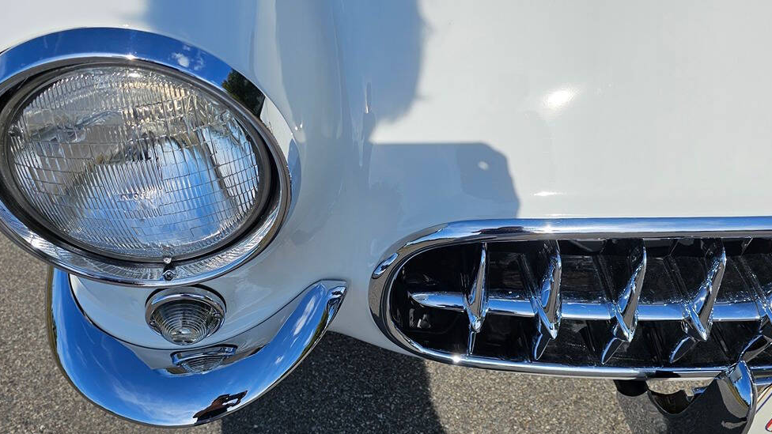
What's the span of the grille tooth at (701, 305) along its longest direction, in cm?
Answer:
around 10.1 centimeters
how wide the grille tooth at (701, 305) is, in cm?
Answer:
Just about 4.2 centimeters.
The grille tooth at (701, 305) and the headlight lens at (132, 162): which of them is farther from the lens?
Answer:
The grille tooth is further.
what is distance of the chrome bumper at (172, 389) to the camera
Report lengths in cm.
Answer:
72.3 centimeters from the camera.
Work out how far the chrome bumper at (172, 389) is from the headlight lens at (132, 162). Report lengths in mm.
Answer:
roughly 221 millimeters
